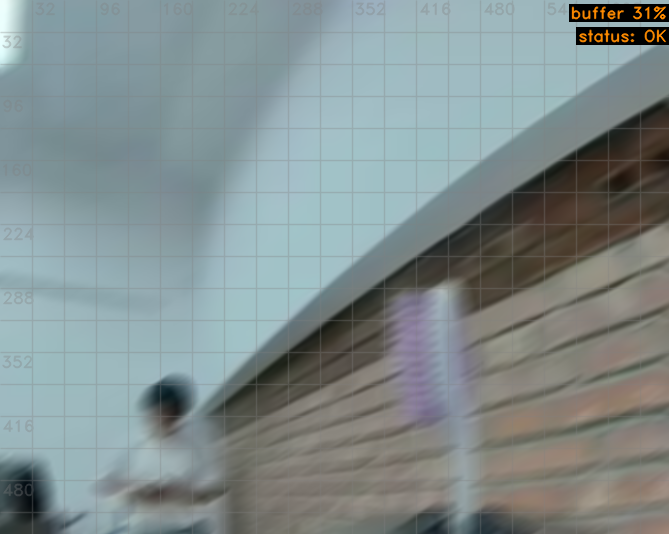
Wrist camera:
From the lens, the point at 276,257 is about 1.11 metres away.
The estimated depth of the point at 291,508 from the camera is 1.05 metres.
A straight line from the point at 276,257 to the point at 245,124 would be 1.48 metres long.
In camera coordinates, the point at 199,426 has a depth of 2.02 metres.
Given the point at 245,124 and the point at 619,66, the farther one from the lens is the point at 245,124.
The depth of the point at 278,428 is 1.22 metres.
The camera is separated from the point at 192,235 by 2.72 metres.
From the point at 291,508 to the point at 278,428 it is 0.27 metres.
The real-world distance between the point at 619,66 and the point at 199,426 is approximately 2.31 metres.
